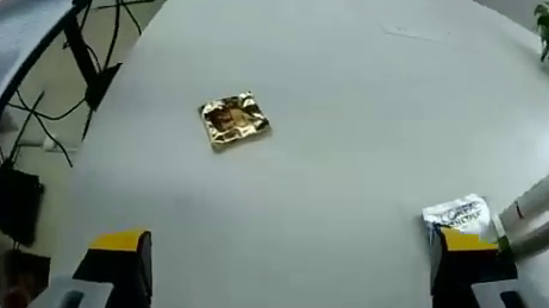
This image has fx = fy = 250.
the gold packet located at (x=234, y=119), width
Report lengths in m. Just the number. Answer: 0.062
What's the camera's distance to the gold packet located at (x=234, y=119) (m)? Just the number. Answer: 0.260
